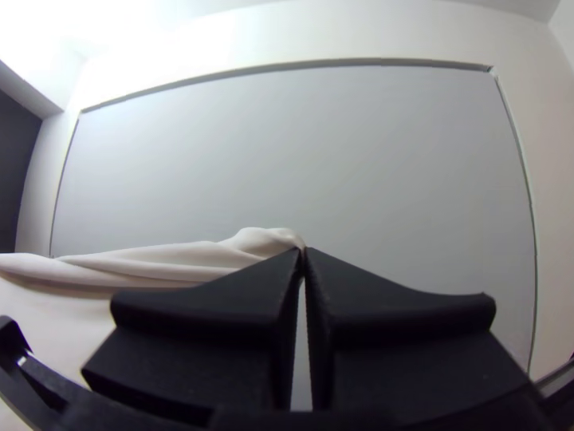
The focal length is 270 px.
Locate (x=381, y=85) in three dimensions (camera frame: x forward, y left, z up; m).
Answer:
(0.755, -0.296, 0.403)

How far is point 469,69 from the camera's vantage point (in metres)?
0.70

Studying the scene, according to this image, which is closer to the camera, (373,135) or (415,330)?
(415,330)

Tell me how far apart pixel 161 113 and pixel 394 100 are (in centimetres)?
80.8

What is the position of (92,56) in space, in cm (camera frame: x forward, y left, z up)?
(114.1, 121.7, 90.7)

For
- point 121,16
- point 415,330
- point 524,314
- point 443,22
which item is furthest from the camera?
point 121,16

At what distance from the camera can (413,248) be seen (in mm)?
654

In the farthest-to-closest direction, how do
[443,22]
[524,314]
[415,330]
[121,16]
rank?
[121,16], [443,22], [524,314], [415,330]

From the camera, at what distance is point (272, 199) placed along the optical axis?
0.74 metres

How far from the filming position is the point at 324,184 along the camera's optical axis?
72.4 centimetres

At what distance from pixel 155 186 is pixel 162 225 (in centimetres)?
13.4

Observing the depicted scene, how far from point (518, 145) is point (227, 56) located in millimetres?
1084

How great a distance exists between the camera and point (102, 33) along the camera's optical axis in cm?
103.7

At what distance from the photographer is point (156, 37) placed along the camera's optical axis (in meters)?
1.02

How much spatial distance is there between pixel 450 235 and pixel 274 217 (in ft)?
1.57

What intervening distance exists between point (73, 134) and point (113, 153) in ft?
1.33

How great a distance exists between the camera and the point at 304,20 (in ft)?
2.84

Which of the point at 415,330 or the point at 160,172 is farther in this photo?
the point at 160,172

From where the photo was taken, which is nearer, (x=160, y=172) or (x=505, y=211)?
(x=505, y=211)

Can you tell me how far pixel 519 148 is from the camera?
62.9cm

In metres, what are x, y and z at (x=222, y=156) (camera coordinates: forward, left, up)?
(0.794, 0.196, 0.172)

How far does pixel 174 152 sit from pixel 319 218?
1.688 feet

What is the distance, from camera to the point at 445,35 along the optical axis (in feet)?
2.43
